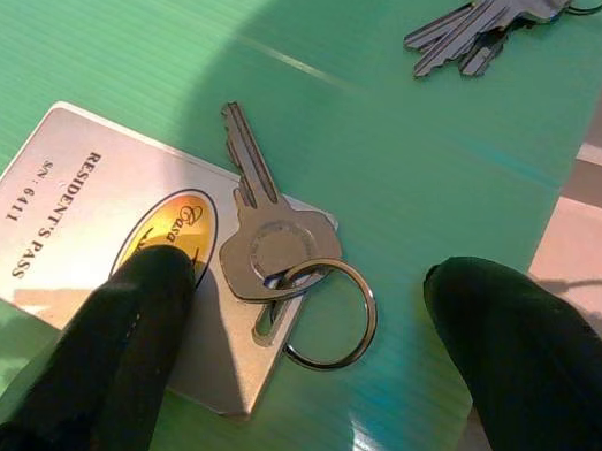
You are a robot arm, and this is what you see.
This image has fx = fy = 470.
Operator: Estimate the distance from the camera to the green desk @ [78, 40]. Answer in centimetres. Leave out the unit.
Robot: 14.1
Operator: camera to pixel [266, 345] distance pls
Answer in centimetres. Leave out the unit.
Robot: 10.1
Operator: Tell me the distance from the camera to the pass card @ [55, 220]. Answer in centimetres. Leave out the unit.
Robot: 11.2
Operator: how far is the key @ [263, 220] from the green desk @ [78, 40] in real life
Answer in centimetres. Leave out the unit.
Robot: 8.7
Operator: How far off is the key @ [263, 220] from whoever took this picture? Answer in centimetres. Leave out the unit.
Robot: 11.1
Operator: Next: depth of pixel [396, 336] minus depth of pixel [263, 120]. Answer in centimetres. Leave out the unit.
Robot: -2.3
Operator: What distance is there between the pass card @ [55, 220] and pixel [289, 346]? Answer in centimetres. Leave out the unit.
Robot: 6.5
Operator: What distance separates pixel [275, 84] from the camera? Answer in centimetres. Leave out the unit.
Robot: 13.6
